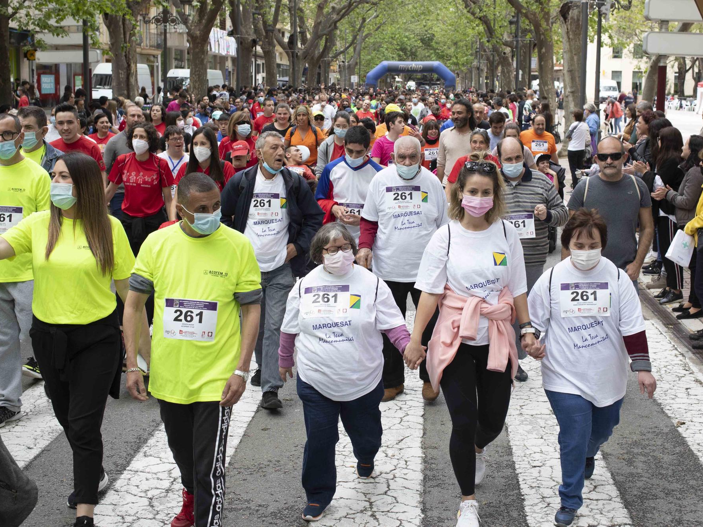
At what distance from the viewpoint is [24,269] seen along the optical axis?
21.7 feet

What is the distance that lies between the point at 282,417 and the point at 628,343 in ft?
8.80

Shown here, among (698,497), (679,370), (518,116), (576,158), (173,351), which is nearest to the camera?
(173,351)

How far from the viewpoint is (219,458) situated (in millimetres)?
4428

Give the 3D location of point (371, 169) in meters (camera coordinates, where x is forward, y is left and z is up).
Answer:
(7.75, -0.16, 0.76)

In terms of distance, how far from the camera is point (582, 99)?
83.7 feet

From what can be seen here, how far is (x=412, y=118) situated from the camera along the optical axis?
2441 centimetres

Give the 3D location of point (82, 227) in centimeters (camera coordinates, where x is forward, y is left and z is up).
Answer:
(491, 137, 18)

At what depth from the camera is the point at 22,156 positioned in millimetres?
6803

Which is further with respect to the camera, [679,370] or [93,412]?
[679,370]

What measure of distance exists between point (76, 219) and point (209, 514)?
1634 millimetres

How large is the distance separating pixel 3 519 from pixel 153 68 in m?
73.0

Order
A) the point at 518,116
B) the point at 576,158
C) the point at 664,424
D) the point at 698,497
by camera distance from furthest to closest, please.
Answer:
the point at 518,116 > the point at 576,158 > the point at 664,424 > the point at 698,497

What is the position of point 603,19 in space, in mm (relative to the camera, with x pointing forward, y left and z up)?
(36959, -9622, 9335)

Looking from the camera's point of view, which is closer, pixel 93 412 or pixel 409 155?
pixel 93 412

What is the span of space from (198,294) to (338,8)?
175 feet

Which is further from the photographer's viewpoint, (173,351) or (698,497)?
(698,497)

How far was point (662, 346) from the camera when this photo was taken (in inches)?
334

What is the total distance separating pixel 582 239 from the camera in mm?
4893

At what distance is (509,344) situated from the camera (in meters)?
4.94

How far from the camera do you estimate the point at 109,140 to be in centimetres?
1031

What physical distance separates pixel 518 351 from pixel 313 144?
18.8ft

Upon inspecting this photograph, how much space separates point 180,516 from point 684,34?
28.6 ft
